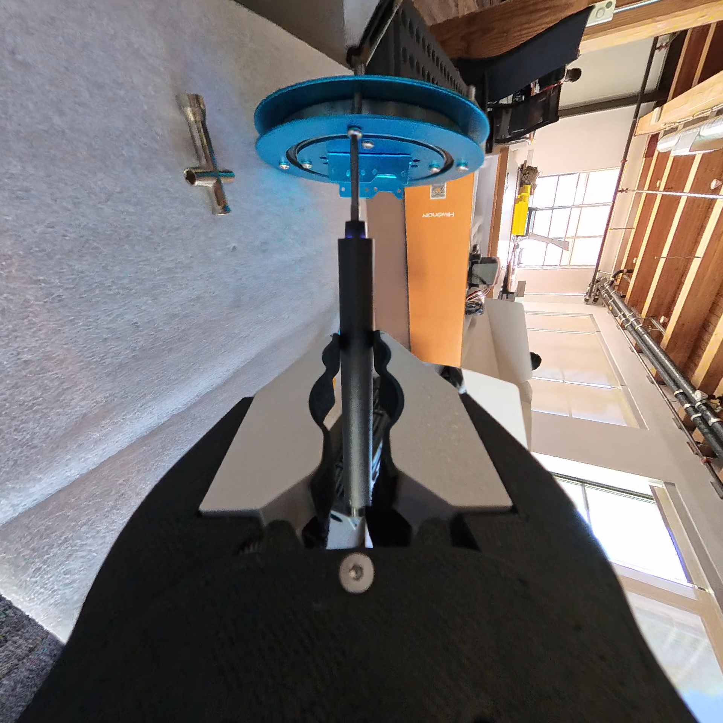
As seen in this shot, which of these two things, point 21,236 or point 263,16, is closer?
point 21,236

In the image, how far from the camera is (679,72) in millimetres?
4549

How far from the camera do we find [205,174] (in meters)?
0.137

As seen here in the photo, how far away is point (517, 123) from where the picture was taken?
2.804m

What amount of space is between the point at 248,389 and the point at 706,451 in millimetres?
5499

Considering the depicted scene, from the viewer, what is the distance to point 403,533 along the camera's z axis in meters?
0.172

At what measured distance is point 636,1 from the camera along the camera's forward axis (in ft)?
5.300

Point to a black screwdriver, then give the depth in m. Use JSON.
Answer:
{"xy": [354, 297], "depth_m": 0.136}

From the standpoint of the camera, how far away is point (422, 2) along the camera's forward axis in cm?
208.9

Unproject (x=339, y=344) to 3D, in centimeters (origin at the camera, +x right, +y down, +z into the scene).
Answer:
(-1.0, -0.8, 13.8)

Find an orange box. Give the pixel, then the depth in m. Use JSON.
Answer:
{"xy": [438, 273], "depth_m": 0.429}

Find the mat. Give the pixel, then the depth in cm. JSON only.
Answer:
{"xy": [117, 273], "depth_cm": 11.9}

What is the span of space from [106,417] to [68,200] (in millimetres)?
79

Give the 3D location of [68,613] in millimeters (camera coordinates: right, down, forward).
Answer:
(-115, 99, 119)

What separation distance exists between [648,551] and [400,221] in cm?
456.9

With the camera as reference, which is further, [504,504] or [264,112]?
[264,112]

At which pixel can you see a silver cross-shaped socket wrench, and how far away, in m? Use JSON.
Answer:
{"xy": [207, 172], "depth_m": 0.138}

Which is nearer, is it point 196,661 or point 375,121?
point 196,661

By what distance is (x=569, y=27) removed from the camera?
1.353 m

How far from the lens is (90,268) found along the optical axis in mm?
111

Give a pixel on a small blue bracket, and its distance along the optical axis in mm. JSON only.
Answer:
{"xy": [369, 172], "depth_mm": 145}

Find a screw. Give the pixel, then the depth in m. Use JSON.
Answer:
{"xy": [354, 132], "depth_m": 0.115}

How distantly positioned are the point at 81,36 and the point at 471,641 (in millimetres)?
193
